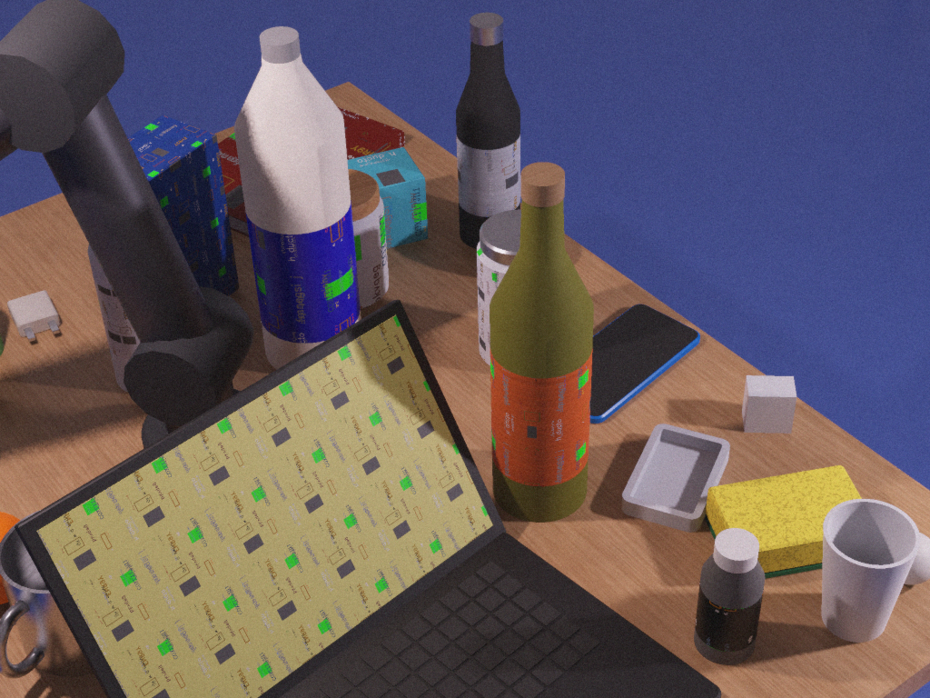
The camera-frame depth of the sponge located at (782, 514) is 1155 mm.
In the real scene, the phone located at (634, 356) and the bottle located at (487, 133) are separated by 247 mm, point to point.
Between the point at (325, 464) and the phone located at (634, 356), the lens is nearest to the point at (325, 464).
